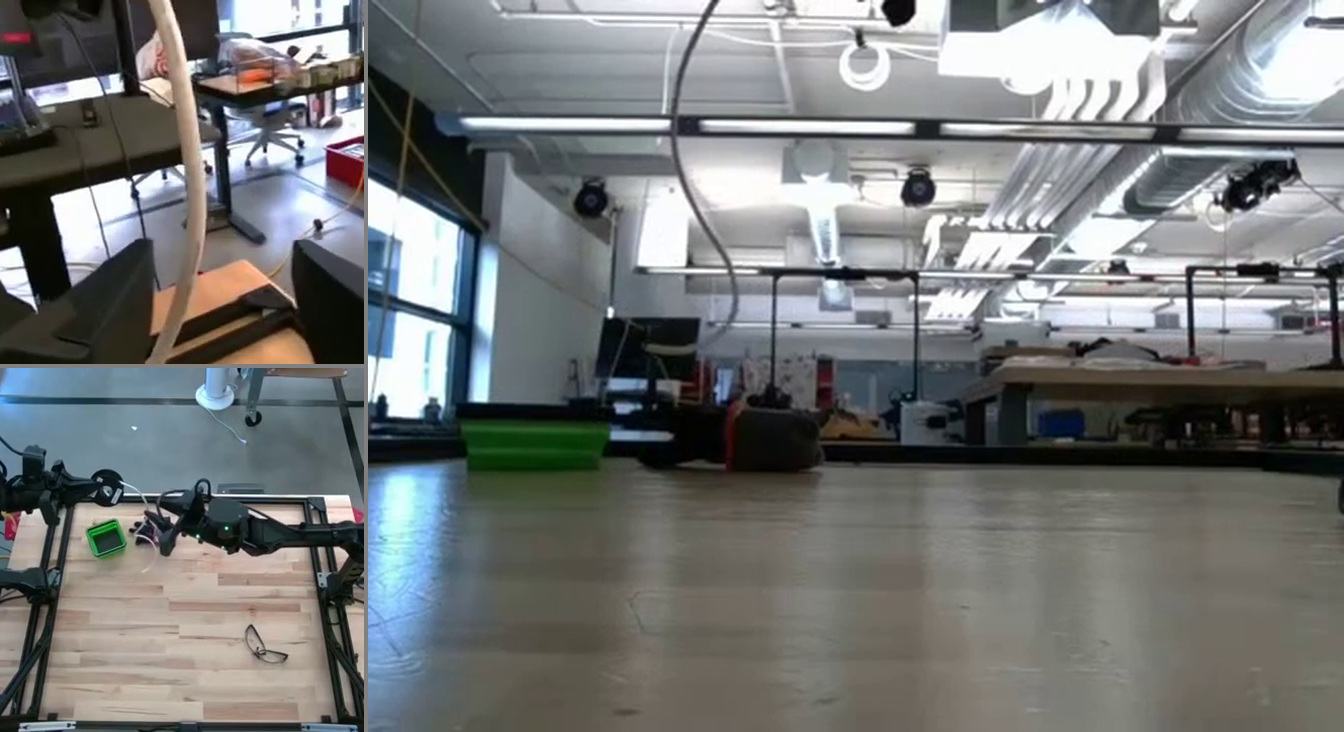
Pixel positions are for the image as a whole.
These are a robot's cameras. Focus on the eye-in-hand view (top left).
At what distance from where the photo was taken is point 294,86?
2122 millimetres

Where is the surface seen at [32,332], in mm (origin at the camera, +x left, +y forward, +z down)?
(21, 61, 21)

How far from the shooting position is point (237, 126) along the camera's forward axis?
3.593 meters

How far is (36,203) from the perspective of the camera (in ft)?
2.488

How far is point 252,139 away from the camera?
346.8 centimetres

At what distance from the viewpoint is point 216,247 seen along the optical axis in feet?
7.672

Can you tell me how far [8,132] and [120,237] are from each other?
5.541 feet

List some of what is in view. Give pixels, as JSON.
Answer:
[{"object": "cord", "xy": [194, 208]}]

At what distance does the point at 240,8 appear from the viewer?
11.910 feet

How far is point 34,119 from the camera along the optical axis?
95.6 cm

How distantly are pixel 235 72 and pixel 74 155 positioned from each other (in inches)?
65.30

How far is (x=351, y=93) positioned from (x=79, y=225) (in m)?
2.968

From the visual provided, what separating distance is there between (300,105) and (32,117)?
3.223 metres

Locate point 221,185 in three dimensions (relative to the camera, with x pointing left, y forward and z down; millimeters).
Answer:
(-239, 2563, 24)

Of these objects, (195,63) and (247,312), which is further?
(195,63)

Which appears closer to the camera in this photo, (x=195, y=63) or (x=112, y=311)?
(x=112, y=311)

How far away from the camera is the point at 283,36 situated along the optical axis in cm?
385.3

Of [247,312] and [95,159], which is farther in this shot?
[95,159]
